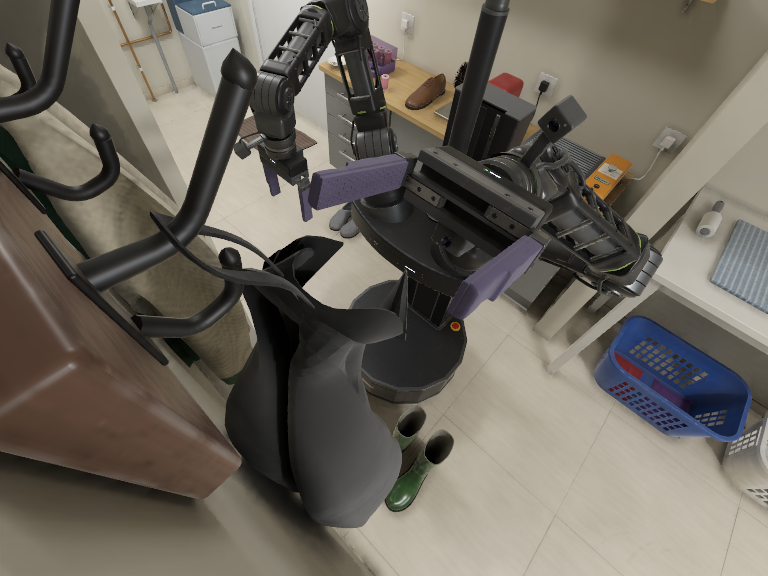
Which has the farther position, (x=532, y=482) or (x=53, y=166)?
(x=532, y=482)

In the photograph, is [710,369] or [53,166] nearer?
[53,166]

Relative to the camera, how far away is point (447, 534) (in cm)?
146.8

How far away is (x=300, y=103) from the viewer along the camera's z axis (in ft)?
9.820

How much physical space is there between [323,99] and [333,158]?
0.665 m

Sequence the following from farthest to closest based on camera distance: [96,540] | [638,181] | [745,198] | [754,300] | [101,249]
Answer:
[638,181], [745,198], [754,300], [101,249], [96,540]

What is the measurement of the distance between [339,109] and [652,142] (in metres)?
1.566

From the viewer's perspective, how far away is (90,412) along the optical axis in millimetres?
62

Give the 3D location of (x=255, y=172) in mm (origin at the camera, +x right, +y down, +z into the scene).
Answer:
(-936, -841, 2629)

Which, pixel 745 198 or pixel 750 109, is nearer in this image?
pixel 750 109

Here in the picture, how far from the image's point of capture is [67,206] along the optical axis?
43.2 centimetres

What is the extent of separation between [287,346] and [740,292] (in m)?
1.475

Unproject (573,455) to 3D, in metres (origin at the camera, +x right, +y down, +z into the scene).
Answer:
(0.880, 0.778, 1.676)

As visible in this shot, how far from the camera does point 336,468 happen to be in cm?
29.7

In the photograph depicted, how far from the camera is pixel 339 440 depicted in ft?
0.876

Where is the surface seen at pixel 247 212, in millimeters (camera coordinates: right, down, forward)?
(-907, -502, 2399)

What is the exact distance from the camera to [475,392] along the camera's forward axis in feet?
5.949

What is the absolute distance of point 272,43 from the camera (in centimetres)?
278.9

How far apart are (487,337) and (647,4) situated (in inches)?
59.29

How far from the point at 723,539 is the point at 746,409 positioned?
55.6 cm

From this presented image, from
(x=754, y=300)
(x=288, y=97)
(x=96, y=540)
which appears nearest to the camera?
(x=96, y=540)

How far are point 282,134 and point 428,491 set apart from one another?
4.921 feet

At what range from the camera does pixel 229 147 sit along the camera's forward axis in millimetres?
109
